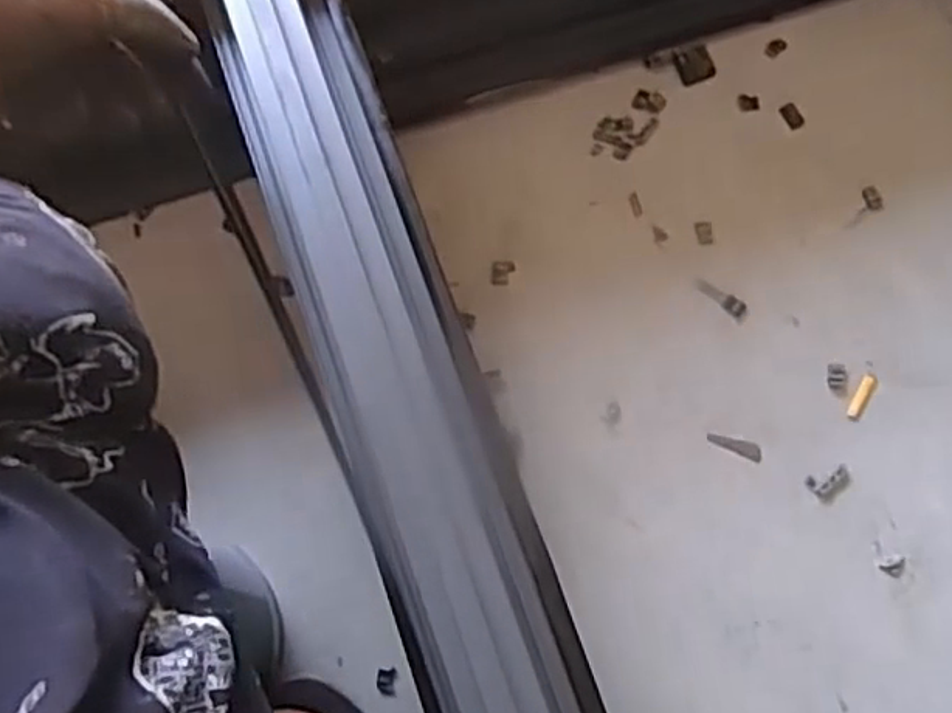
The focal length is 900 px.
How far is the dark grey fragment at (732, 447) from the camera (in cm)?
66.1
